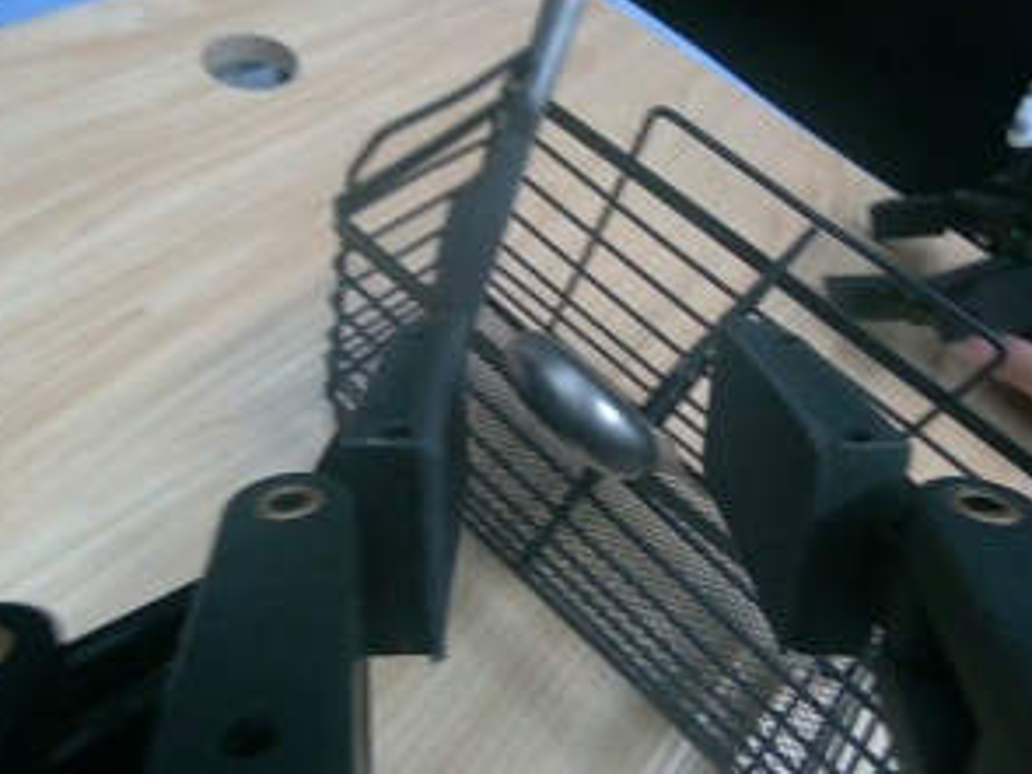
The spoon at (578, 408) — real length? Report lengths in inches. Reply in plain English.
The estimate for the length of the spoon at (578, 408) is 1.8 in.

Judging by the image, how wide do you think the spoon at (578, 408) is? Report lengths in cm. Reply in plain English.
The breadth of the spoon at (578, 408) is about 1.6 cm.

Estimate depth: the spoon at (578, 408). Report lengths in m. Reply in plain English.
From where the picture was taken, the spoon at (578, 408) is about 0.173 m away.

